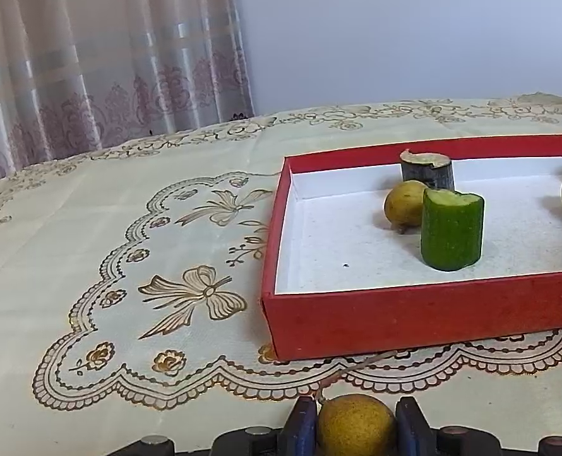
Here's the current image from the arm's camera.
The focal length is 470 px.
Is the spot at pixel (370, 74) less than 100 inches out from the lens?
[A] No
[B] Yes
-> [B] Yes
What's the as-the-crow-flies distance from the spot at pixel (339, 82) to the spot at pixel (322, 110)?
[A] 27.6 inches
[B] 54.7 inches
[C] 7.0 inches
[D] 13.9 inches
-> [A] 27.6 inches
Tell me if the spot at pixel (322, 110) is farther away than the spot at pixel (339, 82).
[A] No
[B] Yes
-> [A] No
